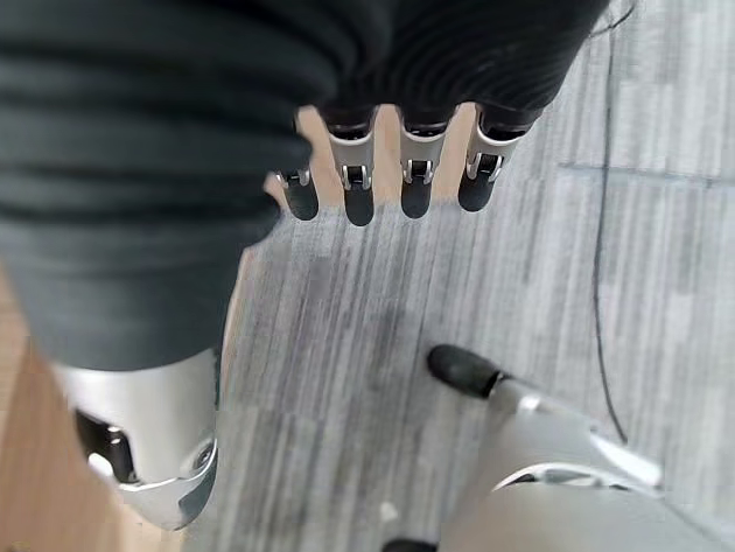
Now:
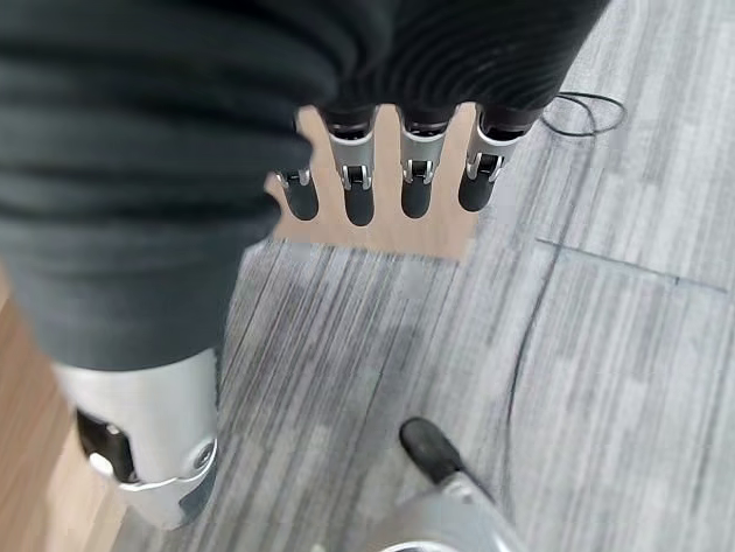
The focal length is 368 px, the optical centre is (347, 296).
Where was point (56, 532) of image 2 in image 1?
[133, 534]
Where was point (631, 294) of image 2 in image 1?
[665, 204]
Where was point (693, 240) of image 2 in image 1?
[721, 138]
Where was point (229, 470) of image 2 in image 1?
[287, 447]
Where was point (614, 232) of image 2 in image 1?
[639, 143]
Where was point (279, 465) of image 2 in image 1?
[335, 434]
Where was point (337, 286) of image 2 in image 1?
[360, 250]
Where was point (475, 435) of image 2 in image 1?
[524, 373]
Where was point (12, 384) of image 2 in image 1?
[58, 402]
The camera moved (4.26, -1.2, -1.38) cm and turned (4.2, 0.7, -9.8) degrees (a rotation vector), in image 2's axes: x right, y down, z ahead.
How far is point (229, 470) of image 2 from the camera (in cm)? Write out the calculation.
Match in image 1: (287, 447)
Lens distortion: small
With the camera's turn undone = (287, 447) rotated by (-4.2, -0.7, 9.8) degrees = (252, 466)
Parallax in x = 252 - 229 = 23 px
Pixels from centre = 252 - 347 = -95 px
Depth = (focal length * move right - pixels from centre * move ahead) / parallax = (368 * 4.26 - (-95) * (-1.38)) / 23 = (1567.68 - 131.1) / 23 = 1436.58 / 23 = 62.5 cm
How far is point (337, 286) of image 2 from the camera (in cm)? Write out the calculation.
Match in image 1: (360, 250)
Lens distortion: small
With the camera's turn undone = (360, 250) rotated by (-4.2, -0.7, 9.8) degrees = (361, 280)
Parallax in x = 361 - 337 = 24 px
Pixels from centre = 361 - 347 = 14 px
Depth = (focal length * move right - pixels from centre * move ahead) / parallax = (368 * 4.26 - 14 * (-1.38)) / 24 = (1567.68 - (-19.32)) / 24 = 1587 / 24 = 66.1 cm
